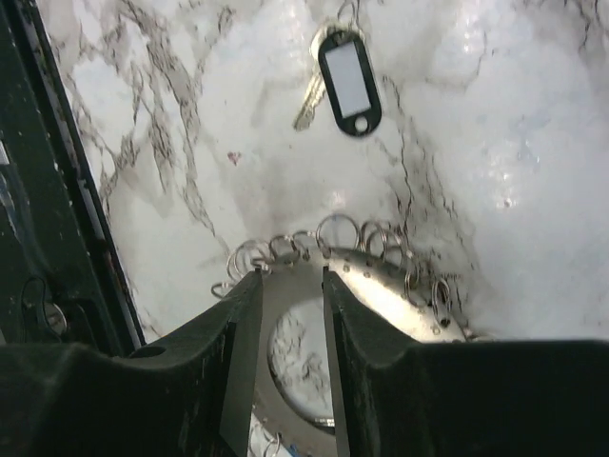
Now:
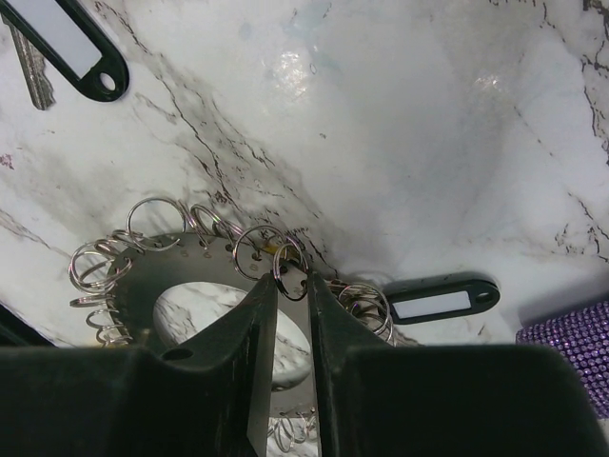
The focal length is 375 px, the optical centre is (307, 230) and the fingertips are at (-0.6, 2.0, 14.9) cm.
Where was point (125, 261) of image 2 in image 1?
[286, 262]
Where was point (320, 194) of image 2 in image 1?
[483, 250]
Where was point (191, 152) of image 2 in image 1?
[394, 189]
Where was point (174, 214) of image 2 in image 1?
[350, 234]
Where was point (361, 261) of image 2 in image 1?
[494, 317]
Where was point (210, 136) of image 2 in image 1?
[416, 182]
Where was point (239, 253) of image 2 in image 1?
[396, 280]
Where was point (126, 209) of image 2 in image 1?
[309, 220]
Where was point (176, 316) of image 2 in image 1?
[289, 332]
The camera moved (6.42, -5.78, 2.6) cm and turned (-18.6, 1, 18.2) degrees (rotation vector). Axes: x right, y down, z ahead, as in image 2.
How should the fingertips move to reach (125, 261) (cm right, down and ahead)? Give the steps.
Match in image 1: (286, 262)
Lens distortion: small
Corrected for the turn = (286, 262) rotated by (18.6, -1, -18.2) degrees = (271, 147)
Parallax in x = 271 − 125 = 146 px
Pixels from centre = 271 − 307 = -36 px
Depth = (focal length × move right − pixels from centre × move ahead) / parallax = (375 × 6.42 − (-36) × 2.6) / 146 = (2407.5 − (-93.6)) / 146 = 2501.1 / 146 = 17.1 cm
Right of the camera = (x − centre x) × depth / focal length = (125 − 307) × 17.1 / 375 = -8.3 cm
Down from the camera = (y − centre y) × depth / focal length = (261 − 230) × 17.1 / 375 = 1.4 cm
From the fingertips = (right, down, depth) − fingertips = (-8.3, 1.4, 17.1) − (-0.6, 2.0, 14.9) = (-7.7, -0.6, 2.2) cm
Would the fingertips close on that exact spot? no
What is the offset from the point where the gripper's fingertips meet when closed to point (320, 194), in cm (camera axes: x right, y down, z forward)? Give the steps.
Match in image 1: (483, 250)
Lens distortion: small
Corrected for the turn = (483, 250) rotated by (18.6, -1, -18.2) degrees = (463, 69)
Parallax in x = 463 − 320 = 143 px
Pixels from centre = 463 − 307 = 156 px
Depth = (focal length × move right − pixels from centre × move ahead) / parallax = (375 × 6.42 − 156 × 2.6) / 143 = (2407.5 − 405.6) / 143 = 2001.9 / 143 = 14.0 cm
Right of the camera = (x − centre x) × depth / focal length = (320 − 307) × 14.0 / 375 = 0.5 cm
Down from the camera = (y − centre y) × depth / focal length = (194 − 230) × 14.0 / 375 = -1.3 cm
From the fingertips = (right, down, depth) − fingertips = (0.5, -1.3, 14.0) − (-0.6, 2.0, 14.9) = (1.1, -3.3, -0.9) cm
Would the fingertips close on that exact spot? no
